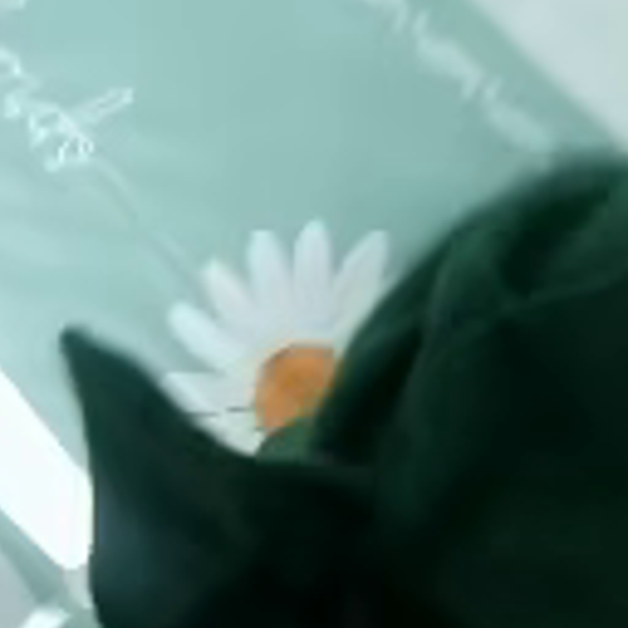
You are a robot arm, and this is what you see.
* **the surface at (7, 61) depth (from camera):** 17.3in
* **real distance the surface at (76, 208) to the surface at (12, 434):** 3.6in
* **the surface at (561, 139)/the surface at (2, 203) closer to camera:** the surface at (561, 139)
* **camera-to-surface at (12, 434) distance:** 17.0in
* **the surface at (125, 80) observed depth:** 16.5in
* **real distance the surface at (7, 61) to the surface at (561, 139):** 8.6in
